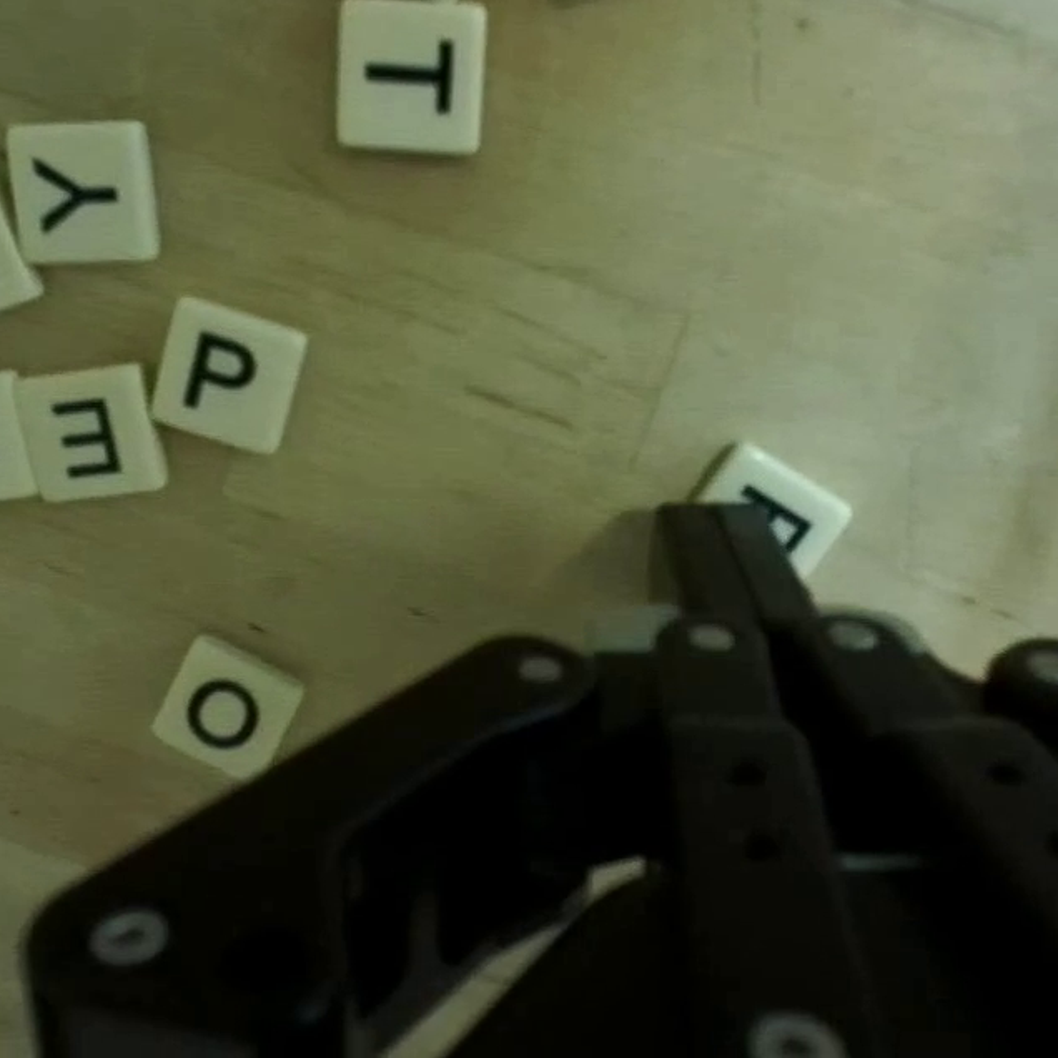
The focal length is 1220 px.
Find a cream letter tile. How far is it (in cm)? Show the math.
Position in the image: (819, 509)
Edges: (714, 463), (833, 546)
Size in the image = √((833 − 714)² + (546 − 463)²) = 145 px
Real size ≈ 2.1 cm
Depth = focal length × real size ÷ size in the image = 1220 × 2.1 ÷ 145 = 17.7 cm
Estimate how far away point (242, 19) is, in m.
0.162
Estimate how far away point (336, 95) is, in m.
0.163
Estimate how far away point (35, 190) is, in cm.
16.6
